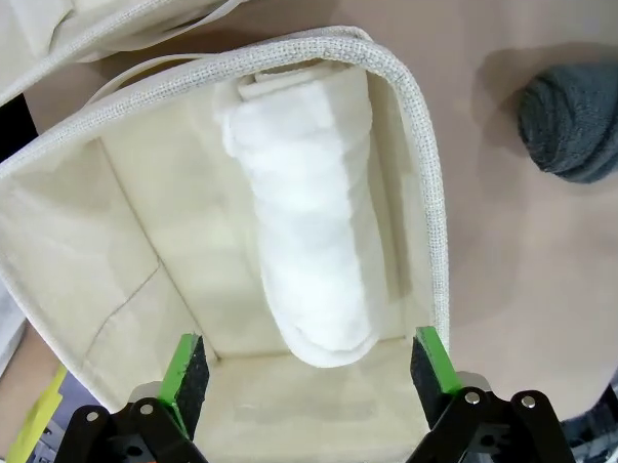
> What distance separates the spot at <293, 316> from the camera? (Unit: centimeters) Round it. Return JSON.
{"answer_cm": 24}
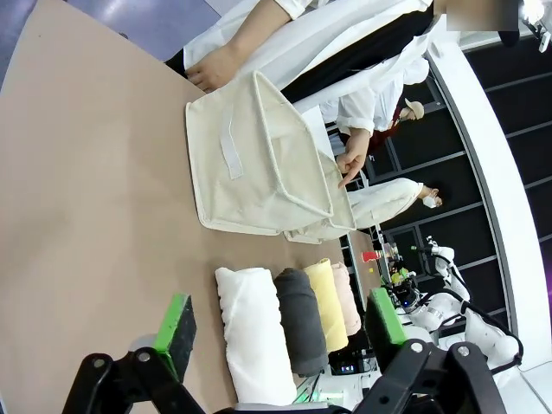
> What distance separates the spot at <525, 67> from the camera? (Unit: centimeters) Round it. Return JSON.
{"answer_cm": 305}
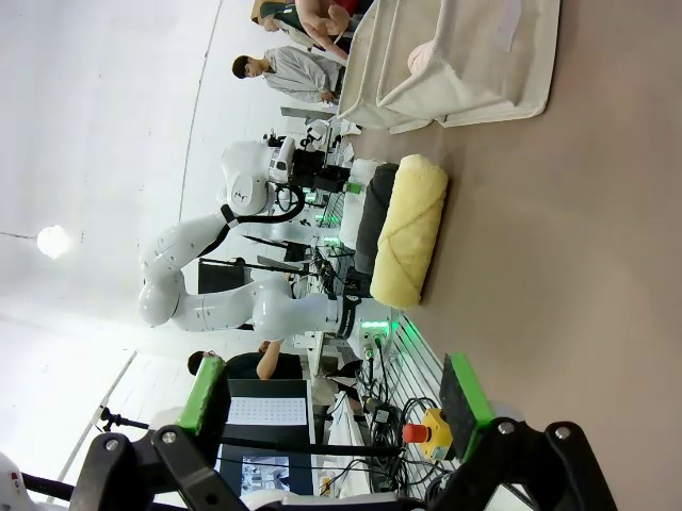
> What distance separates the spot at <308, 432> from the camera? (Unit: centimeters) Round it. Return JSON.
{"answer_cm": 130}
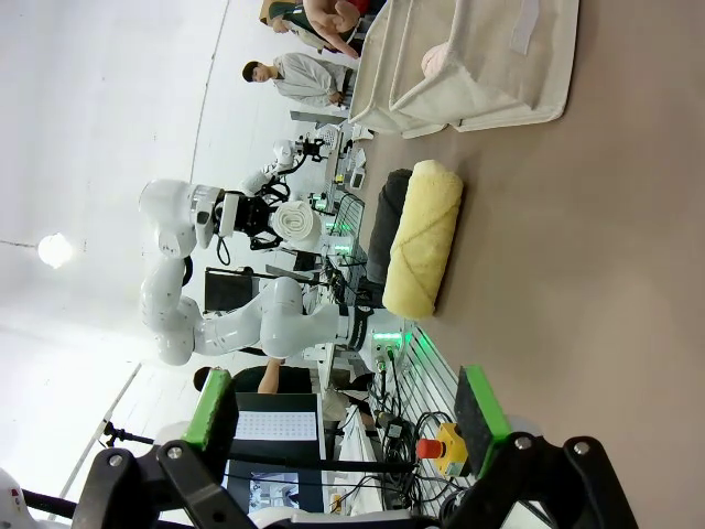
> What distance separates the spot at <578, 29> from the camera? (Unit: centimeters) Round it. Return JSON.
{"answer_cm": 30}
